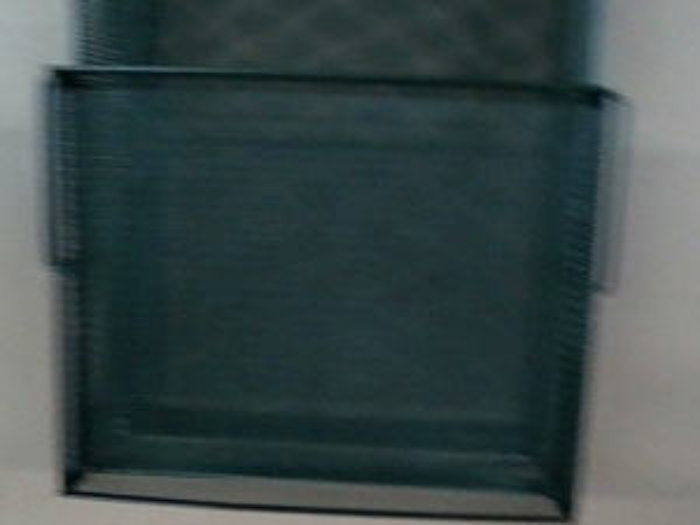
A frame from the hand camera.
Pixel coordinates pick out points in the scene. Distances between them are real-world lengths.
> How far apart, point to point, are the point at (x=176, y=271) and the point at (x=327, y=414)?
128 millimetres
> Is distance camera to the point at (x=176, y=271) smaller than 300 millimetres? True or false?
false
> Could you estimate how far the point at (x=432, y=430) is from the camera?
554 millimetres
> At what distance from the camera does the point at (x=24, y=346) appear?
574 millimetres
> Let me know the depth of the point at (x=512, y=260).
543 millimetres
> From the camera's point of view, is the point at (x=638, y=337) more than 1000 millimetres away? True or false?
false
> quick q: the point at (x=157, y=355) under 990 millimetres from the cam? True or false?
true
> Please report the distance between the lens and the point at (x=327, y=414).
558 millimetres
